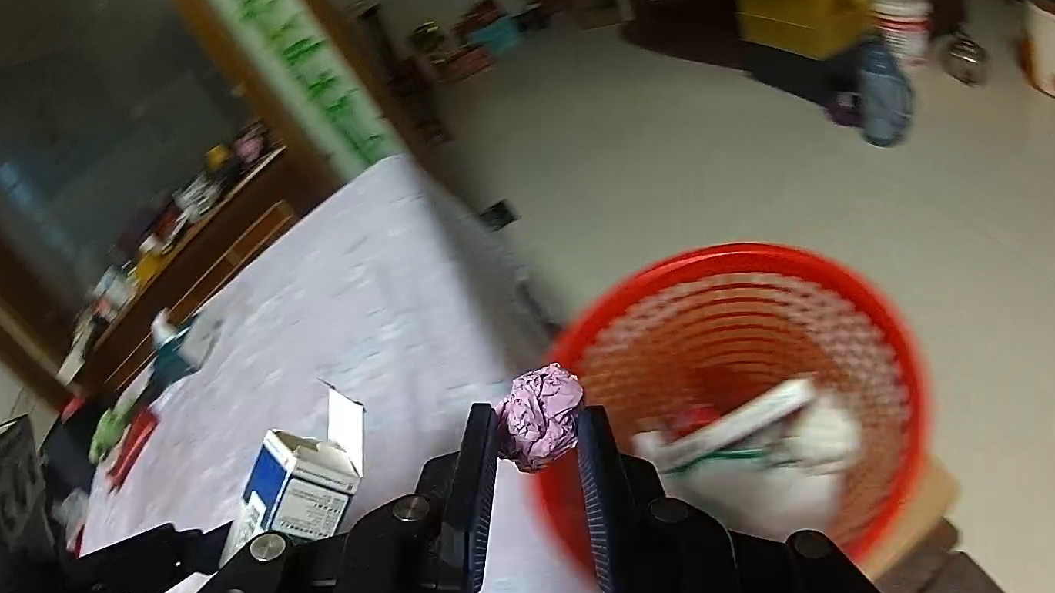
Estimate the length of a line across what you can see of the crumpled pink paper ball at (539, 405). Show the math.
Real size ≈ 2.9 cm
Edges: (537, 370), (544, 467)
Size in the image = √((544 − 537)² + (467 − 370)²) = 97 px
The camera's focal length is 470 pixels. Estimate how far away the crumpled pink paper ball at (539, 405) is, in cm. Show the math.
Depth = focal length × real size ÷ size in the image = 470 × 2.9 ÷ 97 = 14.1 cm
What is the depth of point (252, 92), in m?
0.941
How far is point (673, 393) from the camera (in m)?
0.299
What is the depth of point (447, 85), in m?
3.793
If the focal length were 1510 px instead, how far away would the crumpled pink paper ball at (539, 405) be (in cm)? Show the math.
Depth = focal length × real size ÷ size in the image = 1510 × 2.9 ÷ 97 = 45.1 cm
